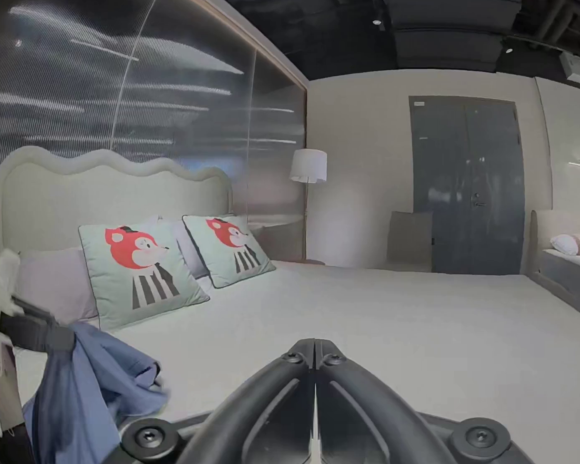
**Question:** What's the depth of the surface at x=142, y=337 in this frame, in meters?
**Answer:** ~0.54 meters.

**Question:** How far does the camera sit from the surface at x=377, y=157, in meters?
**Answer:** ~2.65 meters.

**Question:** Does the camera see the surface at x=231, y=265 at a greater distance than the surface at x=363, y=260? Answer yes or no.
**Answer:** No.

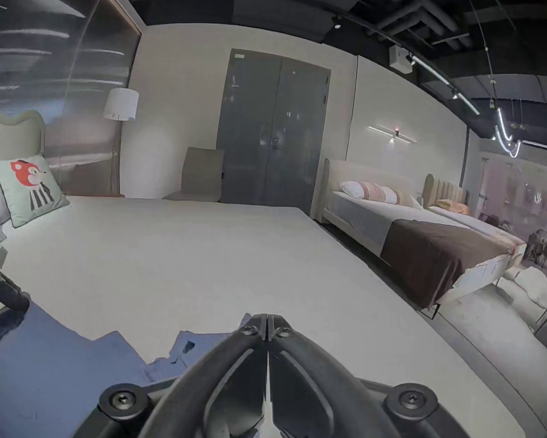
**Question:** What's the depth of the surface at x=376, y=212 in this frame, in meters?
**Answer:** ~1.79 meters.

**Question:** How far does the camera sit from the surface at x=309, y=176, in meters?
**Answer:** ~2.92 meters.

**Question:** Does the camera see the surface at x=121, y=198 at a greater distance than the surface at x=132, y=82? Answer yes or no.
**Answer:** No.

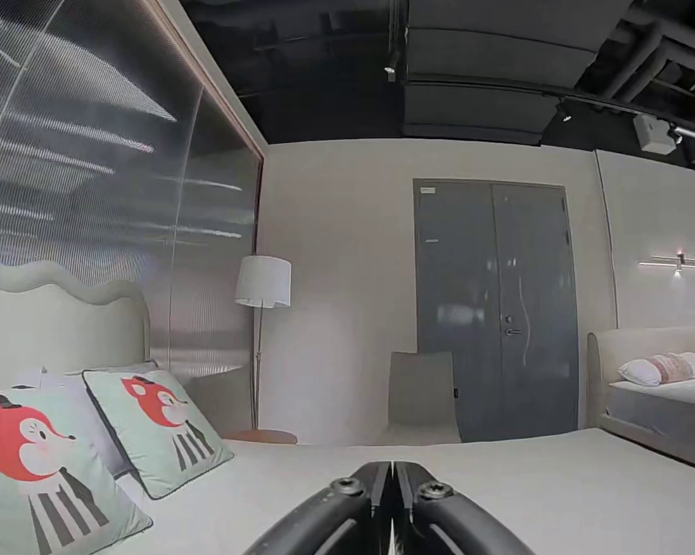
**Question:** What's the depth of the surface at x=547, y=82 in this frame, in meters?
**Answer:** ~2.18 meters.

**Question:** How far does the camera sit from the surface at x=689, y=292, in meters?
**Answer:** ~2.52 meters.

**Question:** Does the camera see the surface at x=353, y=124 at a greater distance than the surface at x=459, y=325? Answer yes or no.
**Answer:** Yes.

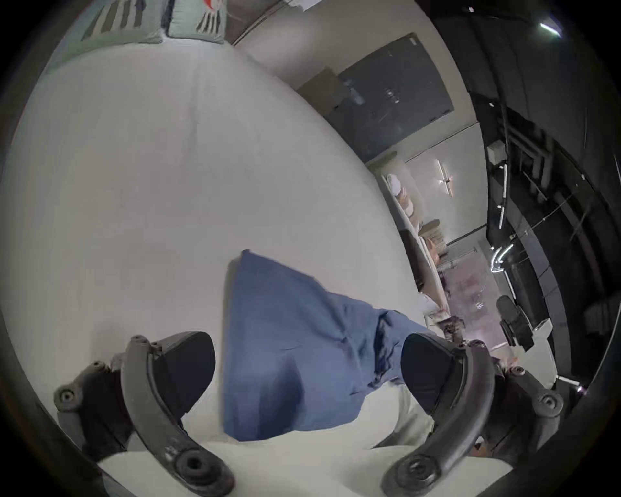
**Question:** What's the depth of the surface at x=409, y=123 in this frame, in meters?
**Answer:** ~2.21 meters.

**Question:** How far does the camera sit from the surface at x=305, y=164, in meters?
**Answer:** ~0.39 meters.

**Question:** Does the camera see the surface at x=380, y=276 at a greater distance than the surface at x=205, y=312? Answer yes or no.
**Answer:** Yes.

